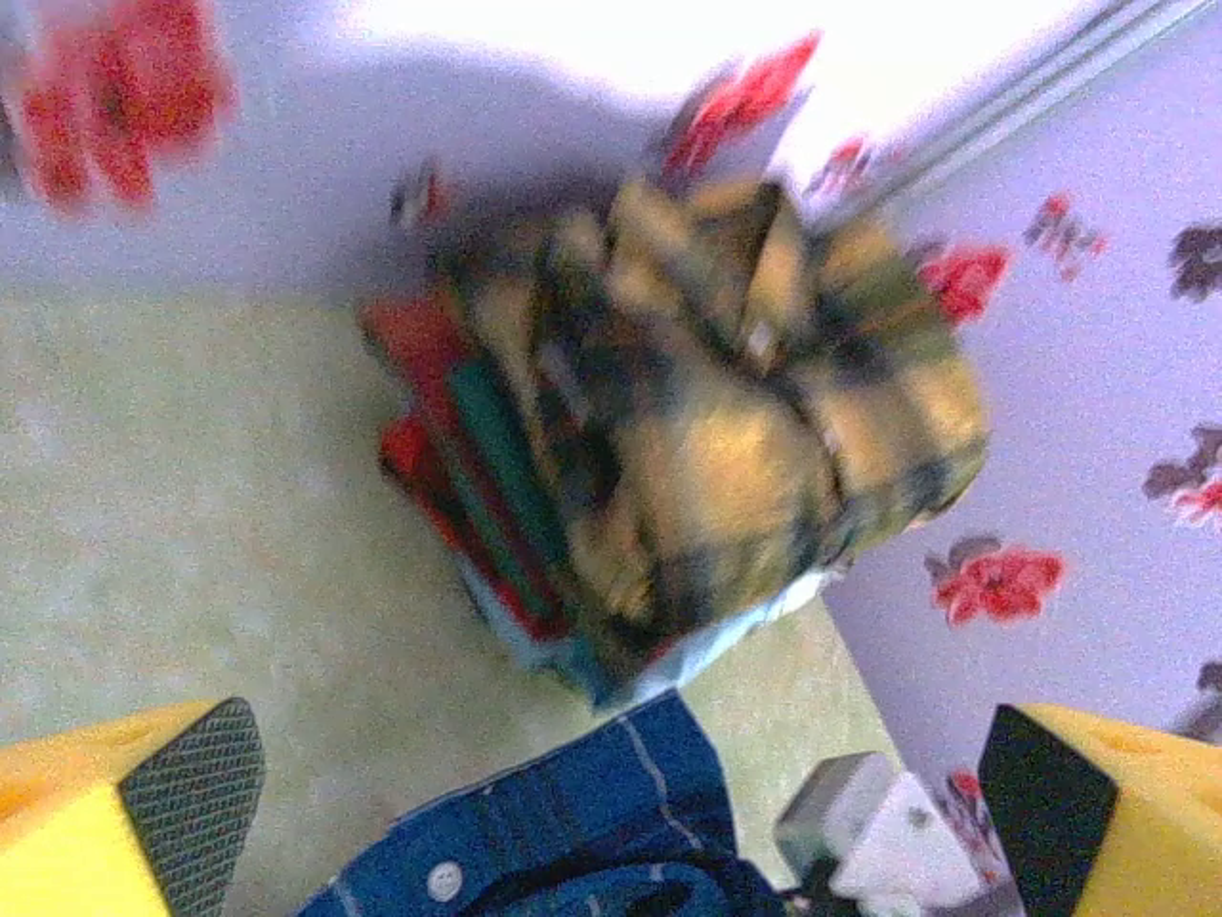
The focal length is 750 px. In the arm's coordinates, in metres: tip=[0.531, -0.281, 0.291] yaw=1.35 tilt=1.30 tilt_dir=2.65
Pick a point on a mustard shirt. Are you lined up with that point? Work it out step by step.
Mustard shirt: at (736, 432)
Spot straight below the gripper: (55, 912)
Gap right in the picture ≈ 0.150 m
Gap up in the picture ≈ 0.187 m
Picture right, in the arm's axes = (cos(yaw), sin(yaw)) = (cos(1.35), sin(1.35)) = (0.219, 0.976)
Picture up, in the arm's axes = (-sin(yaw), cos(yaw)) = (-0.976, 0.219)
Move = gap right × picture right + gap up × picture up = 0.150 × (0.219, 0.976) + 0.187 × (-0.976, 0.219) = (-0.150, 0.187) m
Target = tip + move = (0.531, -0.281) + (-0.150, 0.187) = (0.381, -0.094) m
Distance to move = √((-0.150)² + 0.187²) = 0.240 m
Lined up (within 0.02 m)? 0.240 ≥ 0.02, so no
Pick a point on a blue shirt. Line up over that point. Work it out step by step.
Blue shirt: at (573, 822)
Spot straight below the gripper: (55, 912)
Gap right in the picture ≈ 0.130 m
Gap up in the picture ≈ 0.033 m
Picture right, in the arm's axes = (cos(yaw), sin(yaw)) = (cos(1.35), sin(1.35)) = (0.219, 0.976)
Picture up, in the arm's axes = (-sin(yaw), cos(yaw)) = (-0.976, 0.219)
Move = gap right × picture right + gap up × picture up = 0.130 × (0.219, 0.976) + 0.033 × (-0.976, 0.219) = (-0.004, 0.134) m
Target = tip + move = (0.531, -0.281) + (-0.004, 0.134) = (0.527, -0.147) m
Distance to move = √((-0.004)² + 0.134²) = 0.134 m
Lined up before moving (within 0.02 m)? 0.134 ≥ 0.02, so no
